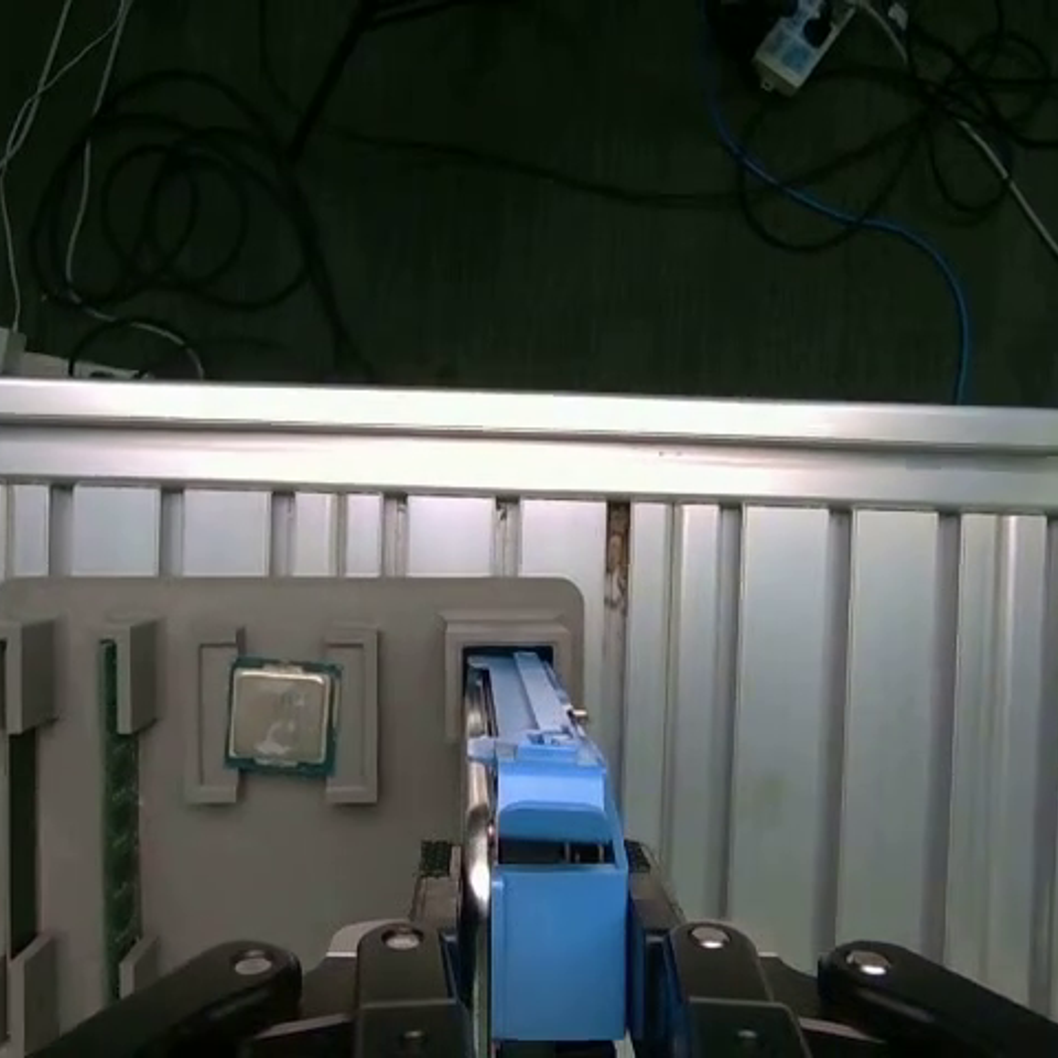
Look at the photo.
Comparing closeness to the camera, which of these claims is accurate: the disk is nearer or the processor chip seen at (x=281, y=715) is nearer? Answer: the disk is nearer
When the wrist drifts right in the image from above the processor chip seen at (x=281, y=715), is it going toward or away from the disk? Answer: toward
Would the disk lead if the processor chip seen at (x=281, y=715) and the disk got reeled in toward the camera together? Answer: yes
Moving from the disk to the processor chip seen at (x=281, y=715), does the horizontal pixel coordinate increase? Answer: no
